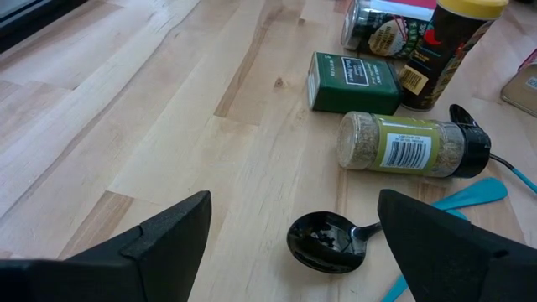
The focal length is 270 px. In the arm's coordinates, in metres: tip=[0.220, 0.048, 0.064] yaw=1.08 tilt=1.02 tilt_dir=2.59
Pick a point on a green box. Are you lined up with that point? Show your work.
Green box: at (352, 81)
Spot straight below the gripper: (275, 262)
Gap right in the image ~ 0.070 m
Gap up in the image ~ 0.151 m
Image right, in the arm's axes = (cos(yaw), sin(yaw)) = (cos(1.08), sin(1.08)) = (0.471, 0.882)
Image up, in the arm's axes = (-sin(yaw), cos(yaw)) = (-0.882, 0.471)
Move = gap right * image right + gap up * image up = 0.070 * (0.471, 0.882) + 0.151 * (-0.882, 0.471) = (-0.100, 0.133) m
Target = tip + move = (0.220, 0.048) + (-0.100, 0.133) = (0.120, 0.181) m
Length of the move = sqrt((-0.100)**2 + 0.133**2) = 0.166 m
Lined up (within 0.02 m)? 0.166 >= 0.02, so no
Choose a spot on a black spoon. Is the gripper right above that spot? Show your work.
Black spoon: at (325, 242)
Spot straight below the gripper: (275, 262)
Gap right in the image ~ 0.027 m
Gap up in the image ~ 0.004 m
Image right, in the arm's axes = (cos(yaw), sin(yaw)) = (cos(1.08), sin(1.08)) = (0.471, 0.882)
Image up, in the arm's axes = (-sin(yaw), cos(yaw)) = (-0.882, 0.471)
Move = gap right * image right + gap up * image up = 0.027 * (0.471, 0.882) + 0.004 * (-0.882, 0.471) = (0.009, 0.026) m
Target = tip + move = (0.220, 0.048) + (0.009, 0.026) = (0.229, 0.074) m
Length of the move = sqrt(0.009**2 + 0.026**2) = 0.028 m
Lined up (within 0.02 m)? 0.028 >= 0.02, so no
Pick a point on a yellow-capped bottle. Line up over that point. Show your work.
Yellow-capped bottle: at (443, 51)
Spot straight below the gripper: (275, 262)
Gap right in the image ~ 0.142 m
Gap up in the image ~ 0.160 m
Image right, in the arm's axes = (cos(yaw), sin(yaw)) = (cos(1.08), sin(1.08)) = (0.471, 0.882)
Image up, in the arm's axes = (-sin(yaw), cos(yaw)) = (-0.882, 0.471)
Move = gap right * image right + gap up * image up = 0.142 * (0.471, 0.882) + 0.160 * (-0.882, 0.471) = (-0.074, 0.201) m
Target = tip + move = (0.220, 0.048) + (-0.074, 0.201) = (0.146, 0.249) m
Length of the move = sqrt((-0.074)**2 + 0.201**2) = 0.214 m
Lined up before moving (within 0.02 m)? 0.214 >= 0.02, so no
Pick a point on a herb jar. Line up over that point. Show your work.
Herb jar: at (412, 144)
Spot straight below the gripper: (275, 262)
Gap right in the image ~ 0.096 m
Gap up in the image ~ 0.072 m
Image right, in the arm's axes = (cos(yaw), sin(yaw)) = (cos(1.08), sin(1.08)) = (0.471, 0.882)
Image up, in the arm's axes = (-sin(yaw), cos(yaw)) = (-0.882, 0.471)
Move = gap right * image right + gap up * image up = 0.096 * (0.471, 0.882) + 0.072 * (-0.882, 0.471) = (-0.018, 0.119) m
Target = tip + move = (0.220, 0.048) + (-0.018, 0.119) = (0.202, 0.167) m
Length of the move = sqrt((-0.018)**2 + 0.119**2) = 0.120 m
Lined up before moving (within 0.02 m)? 0.120 >= 0.02, so no
